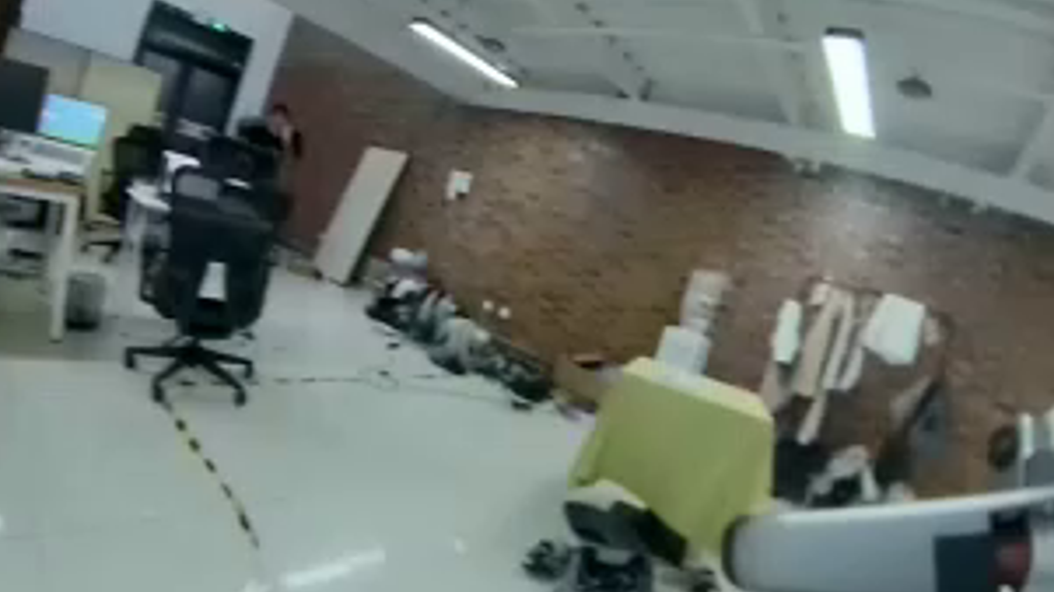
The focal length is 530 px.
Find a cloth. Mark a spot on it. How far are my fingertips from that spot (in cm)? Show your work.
Where the fingertips would meet: pixel (626, 580), depth ≈ 11.0 cm
Cloth: pixel (681, 443), depth ≈ 181.0 cm
Ahead = object depth - fingertip depth = 181.0 - 11.0 = 170.0 cm
Right of the fingertips ≈ 30.9 cm
Down from the fingertips ≈ 31.4 cm
Total distance = sqrt(ahead^2 + right^2 + down^2) = sqrt(170.0^2 + 30.9^2 + 31.4^2) = 175.6 cm
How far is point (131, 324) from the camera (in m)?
2.276
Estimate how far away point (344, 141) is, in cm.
517.5
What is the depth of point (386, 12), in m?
4.068
